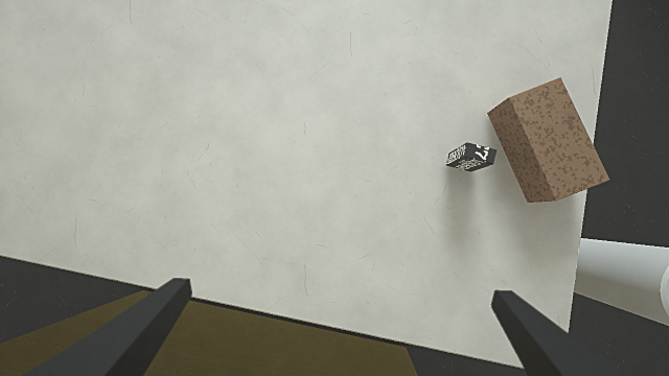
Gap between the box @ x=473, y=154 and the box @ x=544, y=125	1.5in
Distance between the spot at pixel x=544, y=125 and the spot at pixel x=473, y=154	3.2in
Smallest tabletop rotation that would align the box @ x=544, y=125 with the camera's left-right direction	69°
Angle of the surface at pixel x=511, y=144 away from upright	0°
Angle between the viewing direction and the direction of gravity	5°
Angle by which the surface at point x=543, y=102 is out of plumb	90°
